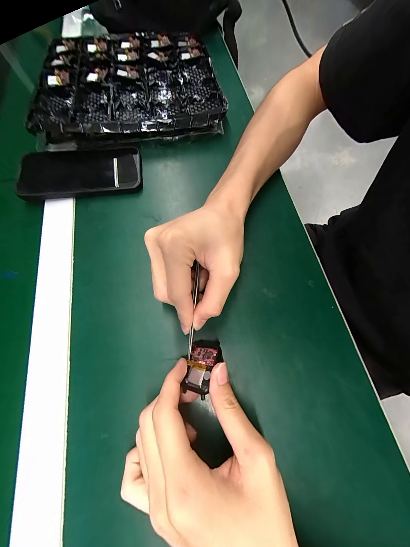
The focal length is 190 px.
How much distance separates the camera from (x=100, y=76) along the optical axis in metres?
0.314

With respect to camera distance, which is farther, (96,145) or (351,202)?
(351,202)

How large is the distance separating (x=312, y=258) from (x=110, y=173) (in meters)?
0.292

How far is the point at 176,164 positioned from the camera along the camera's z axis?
28.8 centimetres

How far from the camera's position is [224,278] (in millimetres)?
169

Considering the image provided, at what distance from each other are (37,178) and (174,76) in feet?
0.951

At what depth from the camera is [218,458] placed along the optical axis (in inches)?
6.57

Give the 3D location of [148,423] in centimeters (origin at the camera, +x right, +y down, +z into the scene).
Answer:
(-4.3, 11.6, 14.8)

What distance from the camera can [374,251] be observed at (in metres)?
0.299

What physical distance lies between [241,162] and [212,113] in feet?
0.386

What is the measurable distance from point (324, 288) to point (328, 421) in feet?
0.434

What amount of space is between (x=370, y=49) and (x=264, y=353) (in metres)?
0.339

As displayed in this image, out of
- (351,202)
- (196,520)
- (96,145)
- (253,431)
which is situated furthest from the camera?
(351,202)

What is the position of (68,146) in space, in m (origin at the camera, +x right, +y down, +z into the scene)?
(-0.205, -0.191, 0.286)

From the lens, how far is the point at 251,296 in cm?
22.0

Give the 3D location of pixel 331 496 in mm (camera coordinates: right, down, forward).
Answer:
(108, 191, 163)

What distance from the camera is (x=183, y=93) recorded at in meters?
0.303

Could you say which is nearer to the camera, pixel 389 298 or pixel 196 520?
pixel 196 520

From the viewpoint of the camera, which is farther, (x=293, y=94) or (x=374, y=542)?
(x=293, y=94)

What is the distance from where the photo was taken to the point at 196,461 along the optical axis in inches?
4.79

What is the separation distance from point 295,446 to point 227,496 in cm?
9.4

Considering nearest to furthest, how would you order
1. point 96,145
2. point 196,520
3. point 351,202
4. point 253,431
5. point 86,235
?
1. point 196,520
2. point 253,431
3. point 86,235
4. point 96,145
5. point 351,202

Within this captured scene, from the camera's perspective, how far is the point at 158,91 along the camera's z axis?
0.992ft
